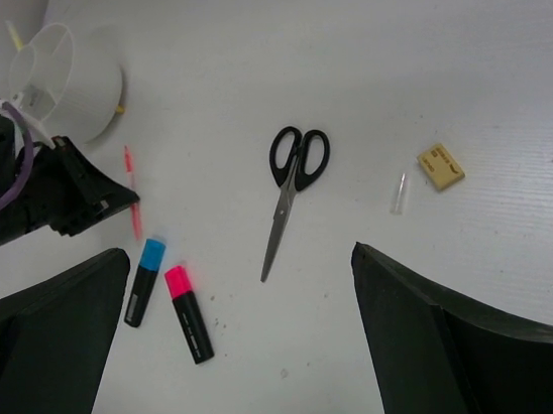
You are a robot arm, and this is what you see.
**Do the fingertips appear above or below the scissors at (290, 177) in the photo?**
The fingertips appear below the scissors at (290, 177) in the photo.

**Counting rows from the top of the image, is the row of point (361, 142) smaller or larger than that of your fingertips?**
The row number is smaller for point (361, 142).

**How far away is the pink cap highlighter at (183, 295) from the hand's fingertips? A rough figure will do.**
approx 30 centimeters

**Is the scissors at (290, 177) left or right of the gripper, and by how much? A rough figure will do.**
4 centimeters right, more or less.

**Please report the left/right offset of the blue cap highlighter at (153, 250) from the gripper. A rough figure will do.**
Maybe 11 centimeters left.

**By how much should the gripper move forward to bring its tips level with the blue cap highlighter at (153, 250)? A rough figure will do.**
18 centimeters from the fingertips.

